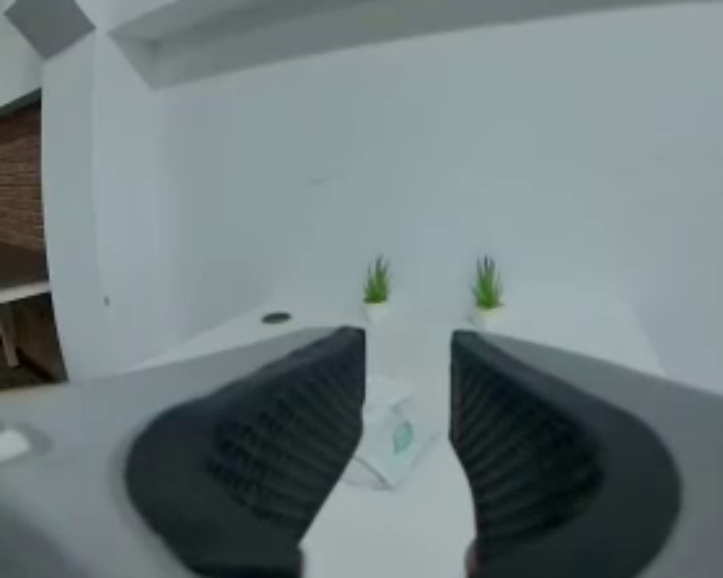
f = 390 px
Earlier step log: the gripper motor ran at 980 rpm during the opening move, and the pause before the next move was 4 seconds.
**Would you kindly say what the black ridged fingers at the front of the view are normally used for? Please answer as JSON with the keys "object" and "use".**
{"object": "gripper fingers", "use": "grasping and holding objects"}

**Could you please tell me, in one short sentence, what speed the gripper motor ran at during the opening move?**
The gripper motor ran at 980 rpm during the opening move.

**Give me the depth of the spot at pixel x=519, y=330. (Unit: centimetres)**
roughly 70.6 centimetres

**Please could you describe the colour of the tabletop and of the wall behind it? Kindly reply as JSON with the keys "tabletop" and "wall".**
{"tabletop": "white", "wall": "white"}

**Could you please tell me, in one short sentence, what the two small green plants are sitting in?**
The two small green plants are sitting in little pots.

